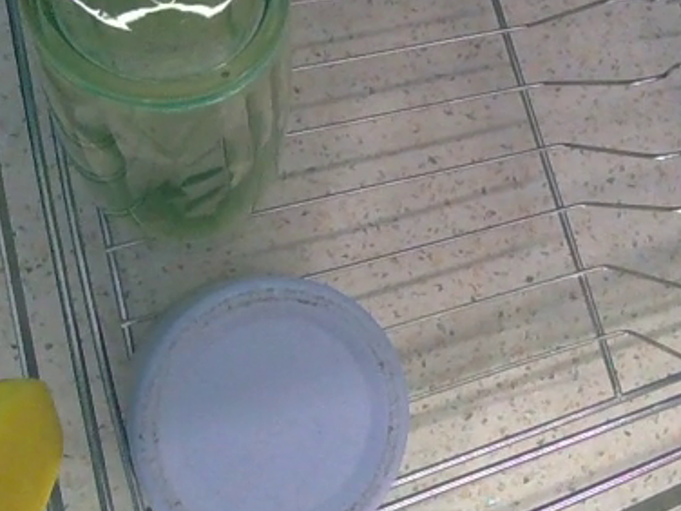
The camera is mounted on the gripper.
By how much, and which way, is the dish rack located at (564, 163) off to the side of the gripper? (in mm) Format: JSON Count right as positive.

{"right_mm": 80}

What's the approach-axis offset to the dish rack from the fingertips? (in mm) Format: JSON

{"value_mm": 256}

